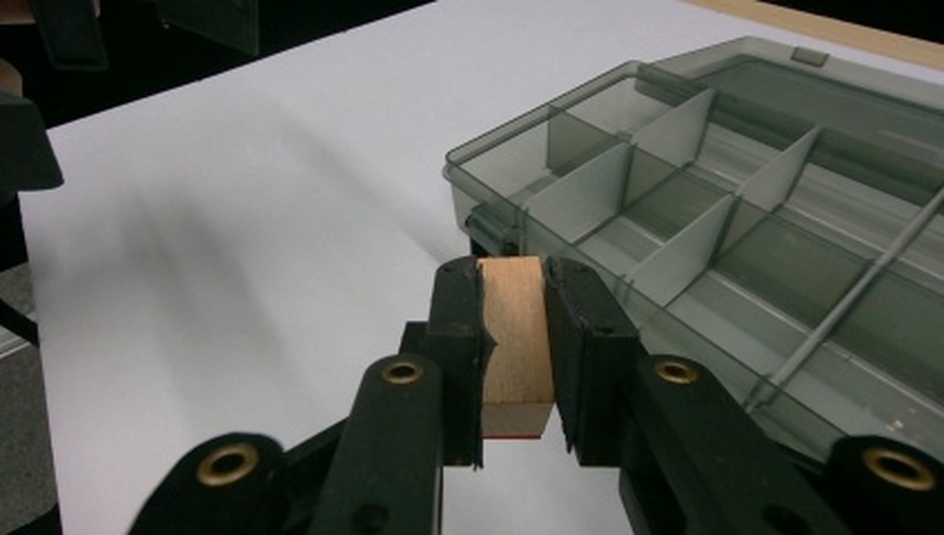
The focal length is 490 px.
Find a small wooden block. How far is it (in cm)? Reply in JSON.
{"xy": [519, 384], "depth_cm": 8.3}
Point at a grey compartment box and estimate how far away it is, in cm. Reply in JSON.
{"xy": [729, 172], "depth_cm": 24.9}
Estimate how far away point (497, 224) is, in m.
0.190
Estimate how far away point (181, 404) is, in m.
0.184
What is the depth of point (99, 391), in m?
0.191
